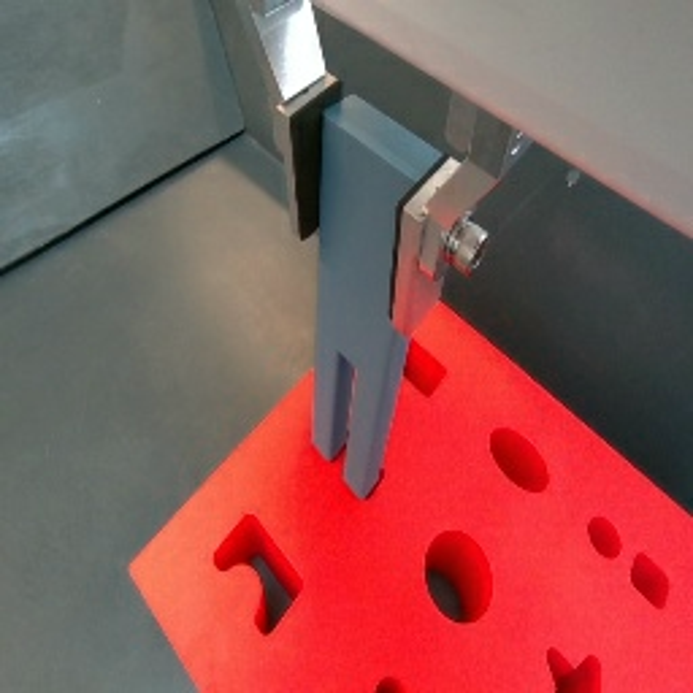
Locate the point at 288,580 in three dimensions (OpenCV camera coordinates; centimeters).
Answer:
(-2.7, 9.5, 22.6)

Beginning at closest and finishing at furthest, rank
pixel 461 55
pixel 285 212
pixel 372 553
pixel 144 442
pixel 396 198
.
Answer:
pixel 461 55, pixel 396 198, pixel 372 553, pixel 144 442, pixel 285 212

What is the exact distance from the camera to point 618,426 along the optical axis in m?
0.305

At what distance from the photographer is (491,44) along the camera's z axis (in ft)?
0.226

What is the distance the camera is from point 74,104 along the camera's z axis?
0.379m

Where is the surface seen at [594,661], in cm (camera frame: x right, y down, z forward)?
(12.4, 11.5, 20.2)

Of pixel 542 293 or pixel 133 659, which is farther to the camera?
pixel 542 293

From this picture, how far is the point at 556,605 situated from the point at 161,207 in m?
0.395

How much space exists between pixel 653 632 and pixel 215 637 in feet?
0.705

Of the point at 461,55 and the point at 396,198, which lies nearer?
the point at 461,55

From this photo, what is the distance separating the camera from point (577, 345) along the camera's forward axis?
1.011 ft

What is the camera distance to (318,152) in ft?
0.456

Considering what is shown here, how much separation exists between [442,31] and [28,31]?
17.17 inches

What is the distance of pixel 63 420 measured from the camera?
0.956 ft

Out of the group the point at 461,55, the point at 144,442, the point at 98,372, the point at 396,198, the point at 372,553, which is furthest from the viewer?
the point at 98,372

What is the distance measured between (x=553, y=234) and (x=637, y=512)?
0.145 metres

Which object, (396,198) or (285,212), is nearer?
(396,198)

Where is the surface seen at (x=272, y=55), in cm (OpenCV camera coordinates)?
(-1.9, -6.2, 12.0)

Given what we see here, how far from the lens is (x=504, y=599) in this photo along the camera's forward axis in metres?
0.211

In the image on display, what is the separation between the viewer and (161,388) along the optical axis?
31.0 centimetres

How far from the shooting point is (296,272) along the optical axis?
1.239ft

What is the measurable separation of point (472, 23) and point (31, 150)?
41.7 cm

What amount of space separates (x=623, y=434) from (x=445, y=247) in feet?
0.890
